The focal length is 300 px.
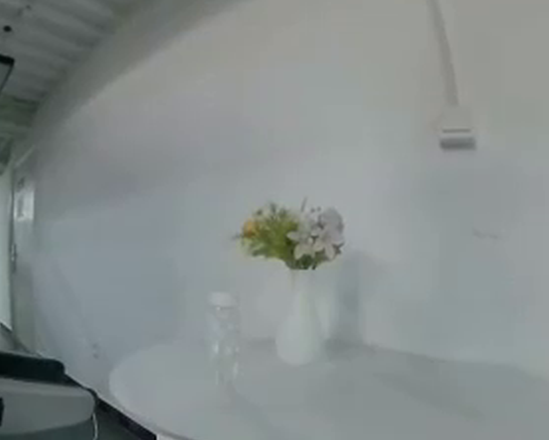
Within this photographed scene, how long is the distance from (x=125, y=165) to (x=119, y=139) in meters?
0.195

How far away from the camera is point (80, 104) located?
2009 millimetres

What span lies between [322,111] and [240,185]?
371 millimetres

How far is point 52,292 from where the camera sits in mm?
1943

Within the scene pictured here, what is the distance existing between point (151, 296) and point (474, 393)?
4.192 feet

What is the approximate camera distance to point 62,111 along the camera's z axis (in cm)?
219.7

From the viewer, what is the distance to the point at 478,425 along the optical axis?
343 millimetres

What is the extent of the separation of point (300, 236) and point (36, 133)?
10.711ft

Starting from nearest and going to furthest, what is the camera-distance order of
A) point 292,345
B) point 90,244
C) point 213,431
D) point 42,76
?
point 213,431
point 292,345
point 90,244
point 42,76

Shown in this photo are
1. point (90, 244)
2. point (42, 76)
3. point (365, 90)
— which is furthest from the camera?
point (42, 76)

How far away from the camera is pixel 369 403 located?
420mm

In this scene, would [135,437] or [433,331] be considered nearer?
[433,331]

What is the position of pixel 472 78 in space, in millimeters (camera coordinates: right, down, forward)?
(541, -413, 772)

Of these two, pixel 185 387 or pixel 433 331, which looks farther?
pixel 433 331

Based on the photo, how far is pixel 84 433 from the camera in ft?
3.766

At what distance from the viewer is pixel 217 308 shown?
0.605 metres

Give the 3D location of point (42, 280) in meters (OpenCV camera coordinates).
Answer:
(-1.986, 0.413, 2.089)

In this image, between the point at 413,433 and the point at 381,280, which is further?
the point at 381,280

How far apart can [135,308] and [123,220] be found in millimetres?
471

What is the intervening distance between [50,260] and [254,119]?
79.63 inches

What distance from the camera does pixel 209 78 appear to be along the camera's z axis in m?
1.286

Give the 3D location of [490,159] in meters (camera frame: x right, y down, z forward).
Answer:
(0.550, -0.180, 0.722)

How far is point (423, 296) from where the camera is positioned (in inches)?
29.25
